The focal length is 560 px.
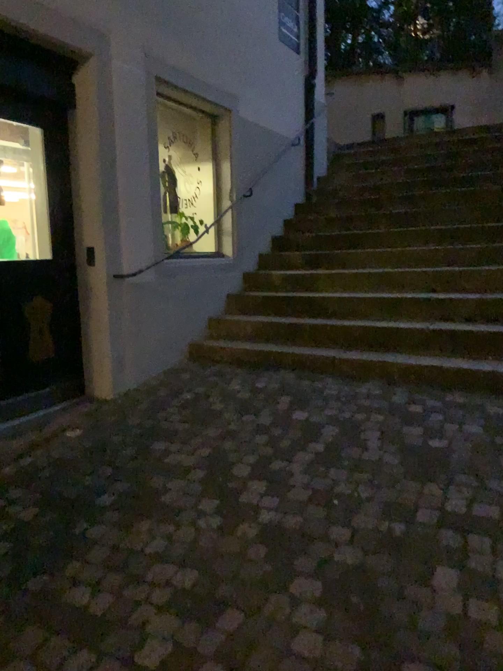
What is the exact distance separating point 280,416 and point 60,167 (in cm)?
205

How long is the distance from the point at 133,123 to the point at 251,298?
6.13ft

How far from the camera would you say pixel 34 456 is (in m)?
2.95

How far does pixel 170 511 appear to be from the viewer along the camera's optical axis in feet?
7.66

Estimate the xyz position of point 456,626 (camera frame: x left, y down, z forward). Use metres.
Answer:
(-0.59, 0.86, 1.61)

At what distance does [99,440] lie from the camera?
308cm

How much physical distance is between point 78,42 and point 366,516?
9.86 ft

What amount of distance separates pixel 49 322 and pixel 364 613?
252cm

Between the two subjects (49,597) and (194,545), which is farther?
(194,545)

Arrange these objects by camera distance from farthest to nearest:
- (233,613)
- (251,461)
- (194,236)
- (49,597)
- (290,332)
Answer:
1. (194,236)
2. (290,332)
3. (251,461)
4. (49,597)
5. (233,613)

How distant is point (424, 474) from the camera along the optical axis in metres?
2.40

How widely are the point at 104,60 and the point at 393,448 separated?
2.82m

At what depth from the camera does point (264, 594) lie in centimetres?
181

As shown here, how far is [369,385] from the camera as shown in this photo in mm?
3533

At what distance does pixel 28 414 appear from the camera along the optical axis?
3.23 metres

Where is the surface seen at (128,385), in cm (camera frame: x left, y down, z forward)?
(83, 39, 379)

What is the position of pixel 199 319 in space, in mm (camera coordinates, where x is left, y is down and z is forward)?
(420, -68, 4547)

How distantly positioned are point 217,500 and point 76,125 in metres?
2.43

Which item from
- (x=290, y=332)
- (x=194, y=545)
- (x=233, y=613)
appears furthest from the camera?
(x=290, y=332)

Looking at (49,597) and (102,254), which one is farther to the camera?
(102,254)

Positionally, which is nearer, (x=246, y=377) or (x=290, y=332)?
(x=246, y=377)

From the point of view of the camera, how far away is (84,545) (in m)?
2.16

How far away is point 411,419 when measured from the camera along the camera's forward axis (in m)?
2.97
